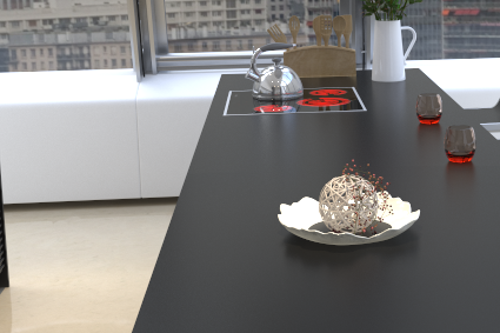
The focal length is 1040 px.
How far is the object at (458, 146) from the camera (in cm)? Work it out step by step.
Edge pixels: (460, 125), (460, 163)
True size ≈ 11.6 cm
Size in pixels = 163 - 125 = 38 px
Depth = focal length · true size / size in pixels = 1040 · 11.6 / 38 = 317.5 cm
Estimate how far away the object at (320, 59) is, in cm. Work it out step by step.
Edge pixels: (283, 62), (355, 61)
True size ≈ 35.2 cm
Size in pixels = √((355 - 283)² + (62 - 61)²) = 72 px
Depth = focal length · true size / size in pixels = 1040 · 35.2 / 72 = 508.4 cm
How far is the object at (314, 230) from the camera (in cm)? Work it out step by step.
Edge pixels: (277, 217), (419, 215)
True size ≈ 33.9 cm
Size in pixels = √((419 - 277)² + (217 - 215)²) = 142 px
Depth = focal length · true size / size in pixels = 1040 · 33.9 / 142 = 248.3 cm
